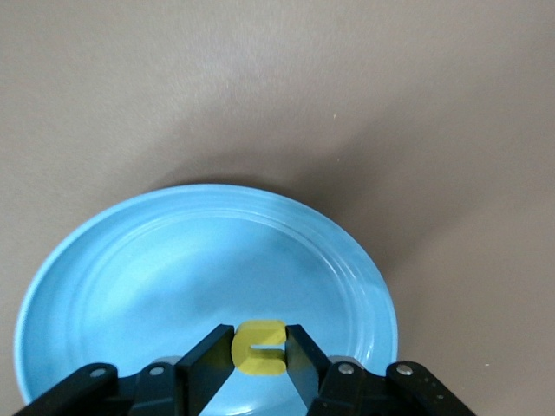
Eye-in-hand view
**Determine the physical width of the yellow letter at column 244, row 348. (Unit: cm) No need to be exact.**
approximately 2 centimeters

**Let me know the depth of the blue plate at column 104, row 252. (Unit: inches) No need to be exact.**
approximately 7 inches

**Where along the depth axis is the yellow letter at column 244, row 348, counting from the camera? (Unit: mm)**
approximately 137 millimeters

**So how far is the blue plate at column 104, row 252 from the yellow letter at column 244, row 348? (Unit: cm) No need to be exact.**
approximately 9 centimeters

